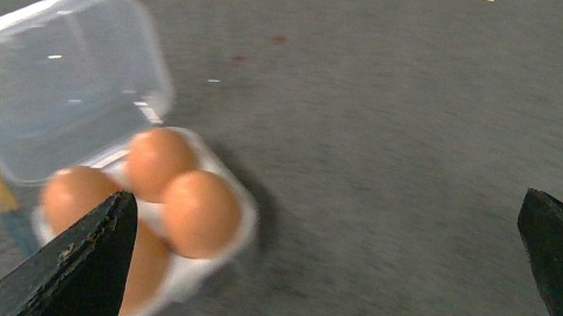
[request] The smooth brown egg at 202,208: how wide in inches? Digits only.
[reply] 1.5
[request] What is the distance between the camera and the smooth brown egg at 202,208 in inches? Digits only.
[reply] 9.1
